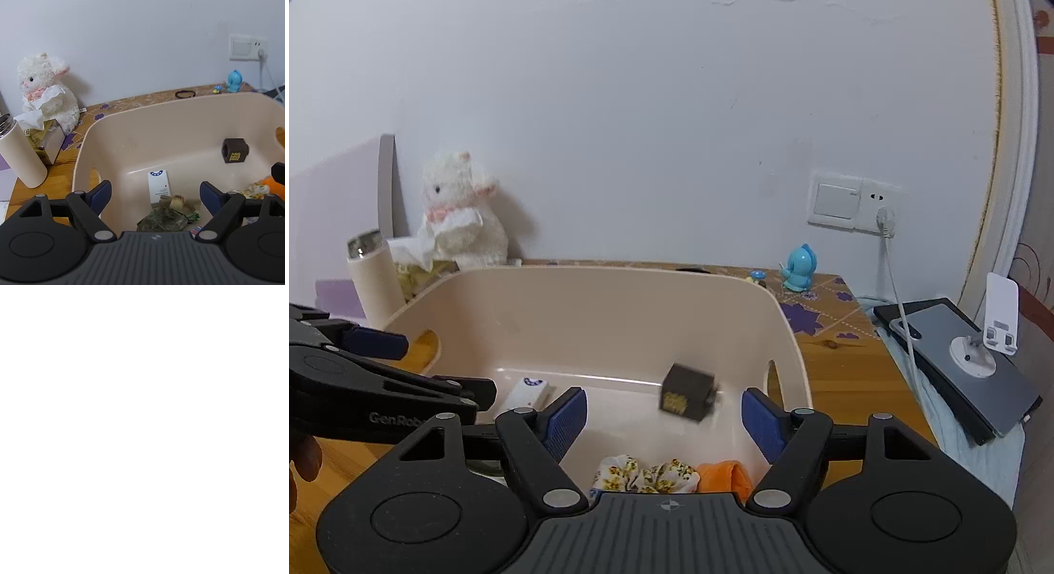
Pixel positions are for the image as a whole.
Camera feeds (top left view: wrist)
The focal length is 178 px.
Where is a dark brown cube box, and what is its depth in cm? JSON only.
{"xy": [235, 150], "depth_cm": 28.9}
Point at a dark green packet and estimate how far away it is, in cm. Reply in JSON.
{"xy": [163, 221], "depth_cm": 22.2}
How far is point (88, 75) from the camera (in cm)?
47.7
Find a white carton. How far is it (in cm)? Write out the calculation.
Pixel: (159, 186)
Endpoints: (149, 188), (169, 185)
Apparent span = √((169 − 149)² + (188 − 185)²) = 20 px
Physical span ≈ 3.2 cm
Distance from the camera = focal length × physical span ÷ apparent span = 178 × 3.2 ÷ 20 = 28.5 cm
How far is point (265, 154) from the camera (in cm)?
28.5
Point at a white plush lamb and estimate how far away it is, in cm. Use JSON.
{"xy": [46, 92], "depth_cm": 36.0}
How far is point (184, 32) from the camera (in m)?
0.449
